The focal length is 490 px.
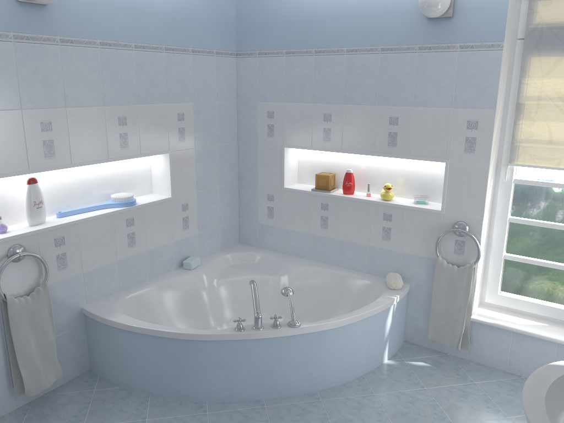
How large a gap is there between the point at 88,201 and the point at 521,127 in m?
2.78

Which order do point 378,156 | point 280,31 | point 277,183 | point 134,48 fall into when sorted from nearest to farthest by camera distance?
point 134,48
point 378,156
point 280,31
point 277,183

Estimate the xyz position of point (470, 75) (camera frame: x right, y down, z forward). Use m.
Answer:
(1.13, -0.82, 2.93)

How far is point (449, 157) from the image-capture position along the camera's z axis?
10.2 ft

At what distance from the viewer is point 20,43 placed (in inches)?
98.6

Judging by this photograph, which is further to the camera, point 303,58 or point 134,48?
point 303,58

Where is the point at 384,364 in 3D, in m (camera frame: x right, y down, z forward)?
(0.68, 1.02, 3.26)

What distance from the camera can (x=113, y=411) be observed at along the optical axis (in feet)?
9.09

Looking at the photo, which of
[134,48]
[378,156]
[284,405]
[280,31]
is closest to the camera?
[284,405]

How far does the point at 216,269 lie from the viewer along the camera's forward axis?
3.83 m

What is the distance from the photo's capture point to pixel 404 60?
314 cm

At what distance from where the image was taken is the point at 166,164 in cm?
348

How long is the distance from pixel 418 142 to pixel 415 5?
85 cm

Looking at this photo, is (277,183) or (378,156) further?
(277,183)

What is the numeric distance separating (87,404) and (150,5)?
247 centimetres

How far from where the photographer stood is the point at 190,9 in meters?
3.42

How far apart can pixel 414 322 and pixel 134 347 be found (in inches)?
75.2

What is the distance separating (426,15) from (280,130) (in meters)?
1.38

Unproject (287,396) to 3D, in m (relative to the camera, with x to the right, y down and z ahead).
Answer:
(0.03, 1.10, 2.92)

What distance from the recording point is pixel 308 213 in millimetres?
3806

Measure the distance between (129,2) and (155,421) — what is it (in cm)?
247

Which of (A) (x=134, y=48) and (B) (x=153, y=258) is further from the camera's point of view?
(B) (x=153, y=258)

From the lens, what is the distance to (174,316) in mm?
3470
